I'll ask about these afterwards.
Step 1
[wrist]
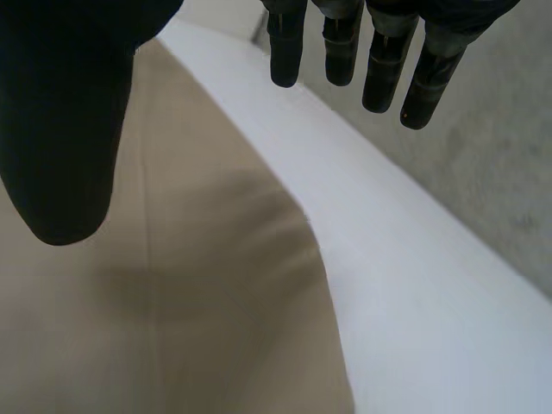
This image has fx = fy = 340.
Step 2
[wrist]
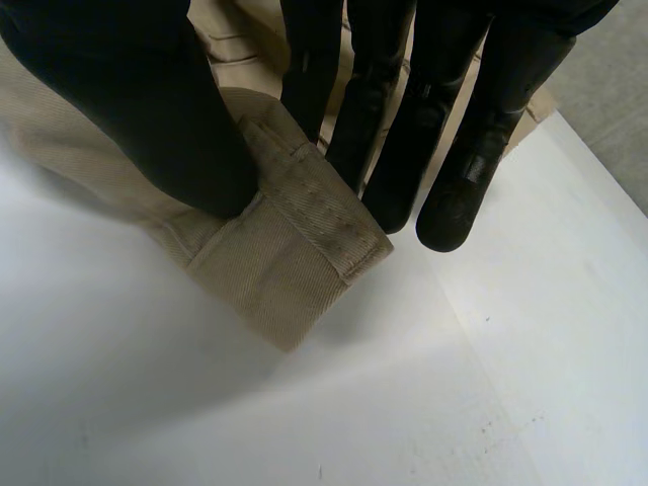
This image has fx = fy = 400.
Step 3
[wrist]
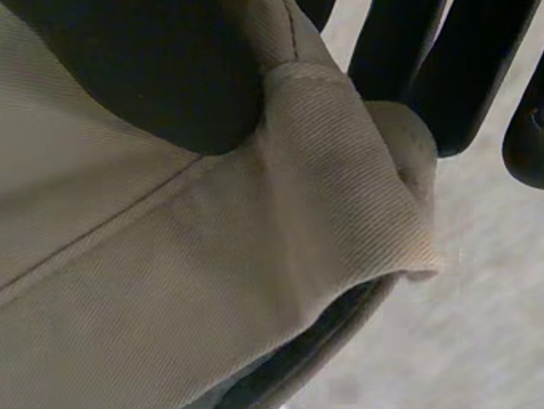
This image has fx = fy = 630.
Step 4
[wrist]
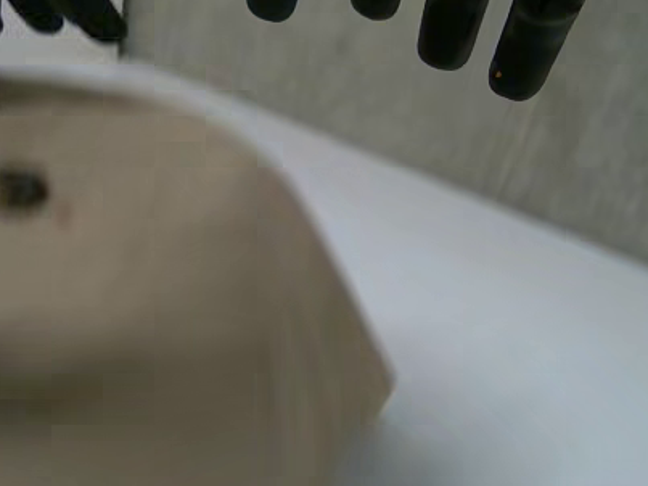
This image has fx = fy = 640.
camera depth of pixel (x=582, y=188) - 0.59m.
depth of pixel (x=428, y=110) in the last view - 0.65m.
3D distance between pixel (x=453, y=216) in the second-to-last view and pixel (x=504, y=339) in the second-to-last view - 0.13m.
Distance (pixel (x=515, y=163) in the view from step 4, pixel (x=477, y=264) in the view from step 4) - 0.16m.
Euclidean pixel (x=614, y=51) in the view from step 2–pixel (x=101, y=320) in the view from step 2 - 0.75m.
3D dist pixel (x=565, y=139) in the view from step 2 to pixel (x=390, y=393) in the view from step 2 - 0.52m.
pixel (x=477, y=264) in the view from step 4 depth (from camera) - 0.50m.
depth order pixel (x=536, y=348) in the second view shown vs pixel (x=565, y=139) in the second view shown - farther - Pixel (x=565, y=139) in the second view shown.
